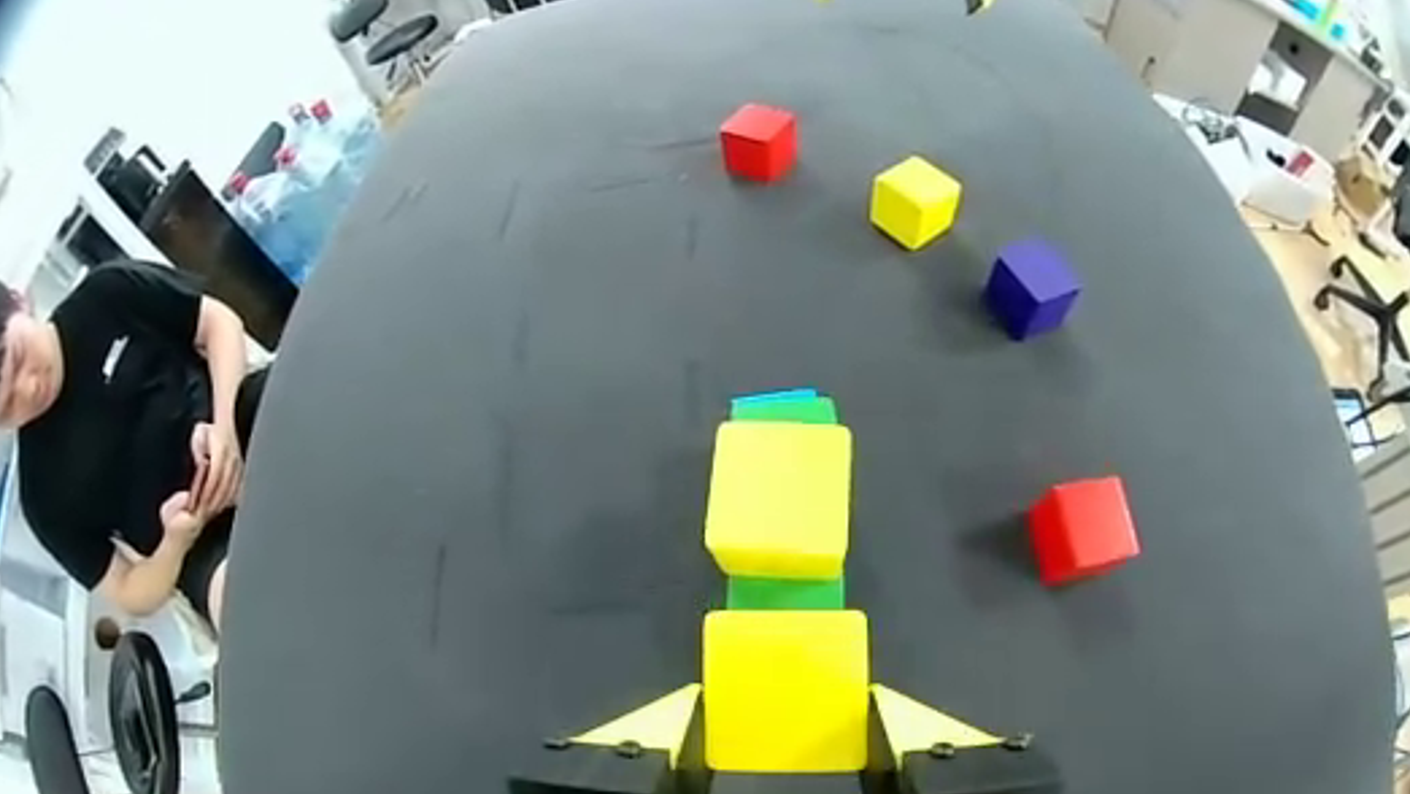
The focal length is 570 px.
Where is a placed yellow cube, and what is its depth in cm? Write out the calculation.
Pixel: (781, 498)
Edges: (710, 497), (850, 505)
Apparent span = √((850 − 710)² + (505 − 497)²) = 140 px
Actual span ≈ 3.1 cm
Depth = focal length × actual span ÷ apparent span = 570 × 3.1 ÷ 140 = 12.6 cm
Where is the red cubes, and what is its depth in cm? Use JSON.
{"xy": [1081, 527], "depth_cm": 18.0}
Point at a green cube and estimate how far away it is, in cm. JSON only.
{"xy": [781, 590], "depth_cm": 14.1}
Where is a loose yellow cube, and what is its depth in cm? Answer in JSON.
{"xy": [914, 201], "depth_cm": 23.6}
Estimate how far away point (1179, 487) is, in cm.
21.4
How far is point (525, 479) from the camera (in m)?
0.23
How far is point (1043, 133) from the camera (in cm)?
30.4
